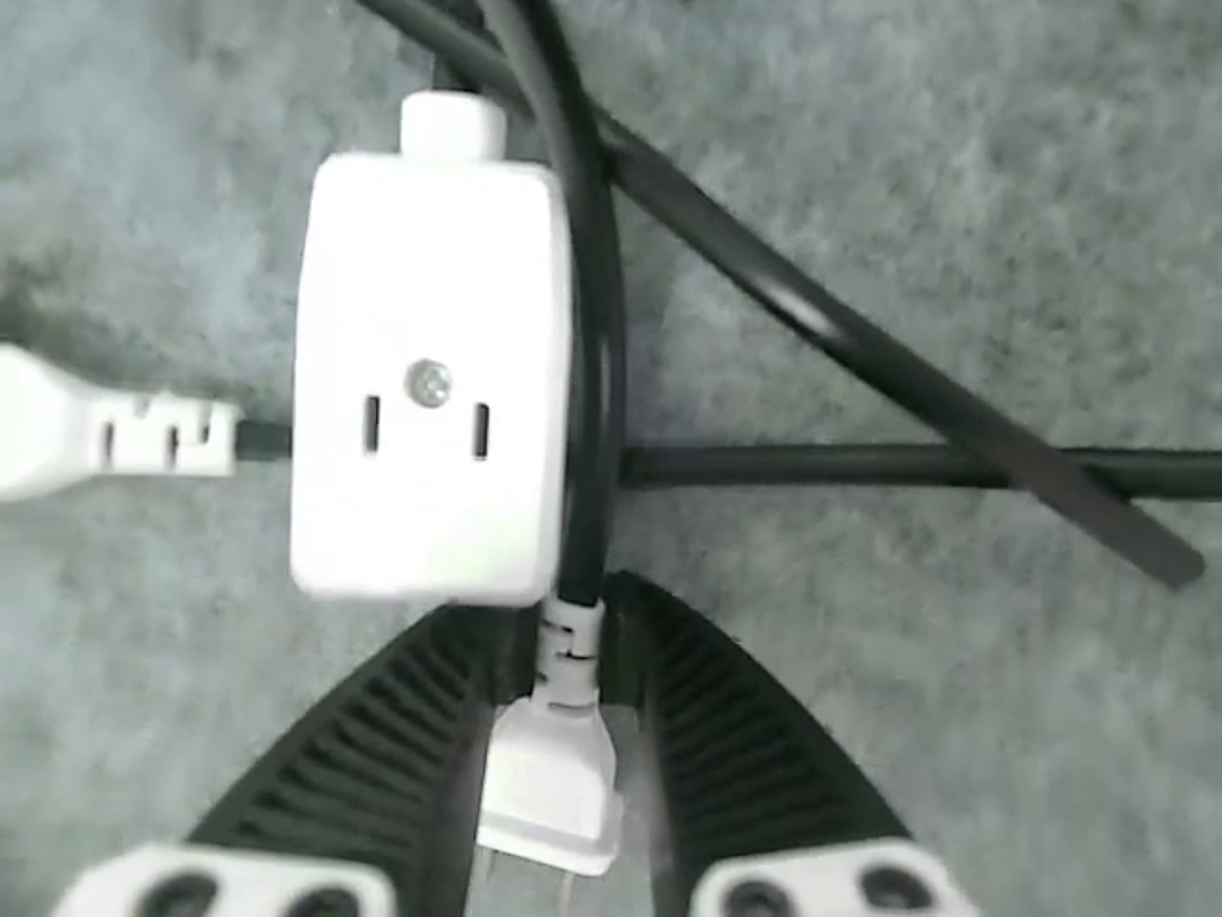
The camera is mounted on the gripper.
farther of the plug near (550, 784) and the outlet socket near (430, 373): The plug.
